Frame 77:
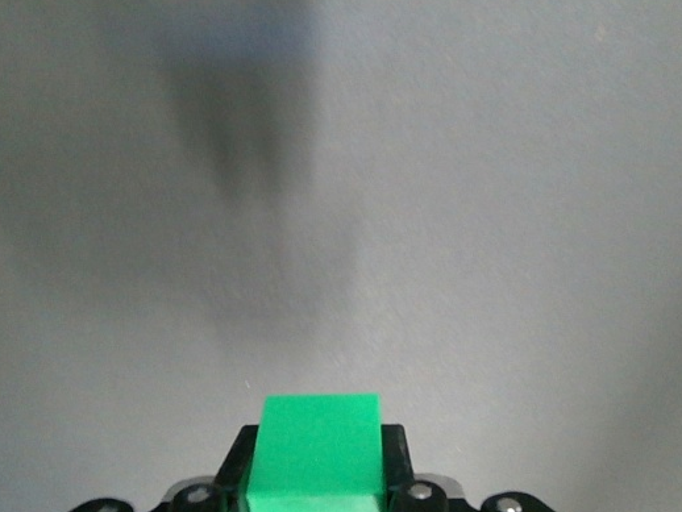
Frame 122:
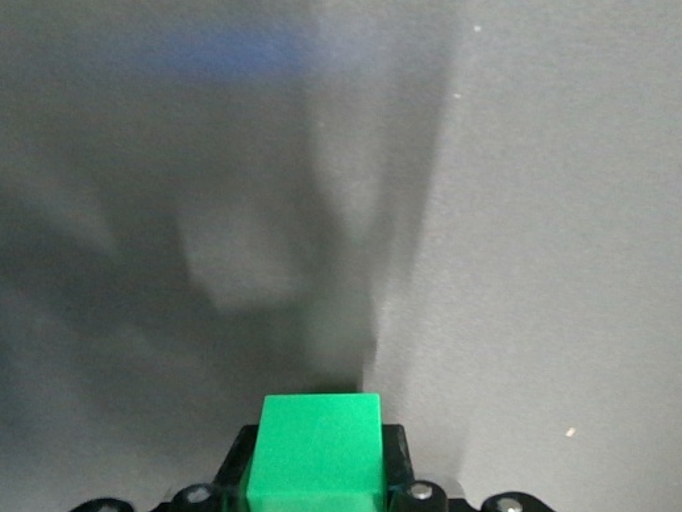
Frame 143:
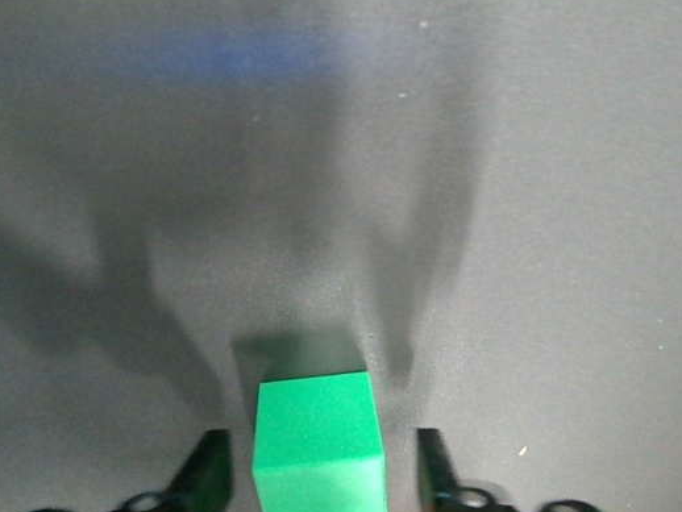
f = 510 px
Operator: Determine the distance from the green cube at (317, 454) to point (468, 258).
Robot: Approximately 7.0 cm
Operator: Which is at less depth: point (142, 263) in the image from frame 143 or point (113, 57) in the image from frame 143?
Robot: Point (113, 57) in the image from frame 143
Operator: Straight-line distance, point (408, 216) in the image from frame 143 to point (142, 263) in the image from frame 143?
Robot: Approximately 7.4 cm
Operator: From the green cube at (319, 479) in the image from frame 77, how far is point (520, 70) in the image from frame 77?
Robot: Approximately 15.6 cm
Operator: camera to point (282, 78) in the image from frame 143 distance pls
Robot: Approximately 12.2 cm
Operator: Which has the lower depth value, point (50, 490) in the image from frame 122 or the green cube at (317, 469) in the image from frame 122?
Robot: The green cube at (317, 469) in the image from frame 122
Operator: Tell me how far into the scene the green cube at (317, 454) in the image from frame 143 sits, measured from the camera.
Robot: Approximately 13.4 cm
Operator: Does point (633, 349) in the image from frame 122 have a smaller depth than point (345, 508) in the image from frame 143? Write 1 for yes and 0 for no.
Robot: 0
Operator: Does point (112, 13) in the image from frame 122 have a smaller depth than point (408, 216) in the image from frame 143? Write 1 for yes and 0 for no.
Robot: 1
